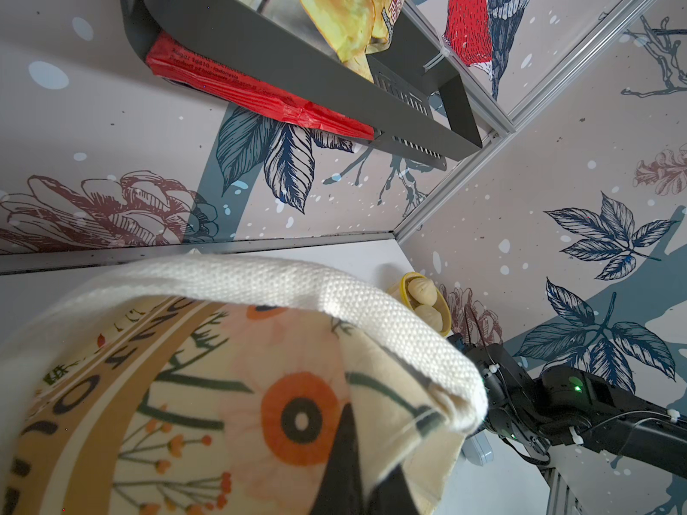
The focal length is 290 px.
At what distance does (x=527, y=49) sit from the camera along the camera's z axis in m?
0.545

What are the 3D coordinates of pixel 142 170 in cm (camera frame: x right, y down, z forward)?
(-25.0, -10.2, 37.5)

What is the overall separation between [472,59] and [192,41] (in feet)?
1.716

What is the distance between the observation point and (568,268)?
668 mm

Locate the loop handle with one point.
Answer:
(351, 294)

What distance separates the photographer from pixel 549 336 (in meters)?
0.710

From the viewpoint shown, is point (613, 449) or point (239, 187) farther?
point (239, 187)

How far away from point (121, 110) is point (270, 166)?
7.93 inches

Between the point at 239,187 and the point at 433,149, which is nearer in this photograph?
the point at 433,149

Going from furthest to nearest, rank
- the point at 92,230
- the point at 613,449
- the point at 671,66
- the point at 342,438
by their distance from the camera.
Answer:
the point at 671,66 → the point at 92,230 → the point at 613,449 → the point at 342,438

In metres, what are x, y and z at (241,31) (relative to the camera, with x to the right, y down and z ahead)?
(-0.050, -0.105, 0.144)

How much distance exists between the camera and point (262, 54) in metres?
0.158

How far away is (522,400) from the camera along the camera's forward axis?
37.4 centimetres

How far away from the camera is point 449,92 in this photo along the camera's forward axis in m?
0.429

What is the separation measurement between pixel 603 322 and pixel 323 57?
80.8 centimetres

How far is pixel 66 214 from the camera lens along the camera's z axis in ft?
1.205

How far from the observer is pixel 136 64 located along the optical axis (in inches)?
11.31

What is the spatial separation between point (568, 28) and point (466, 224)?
1.485 ft
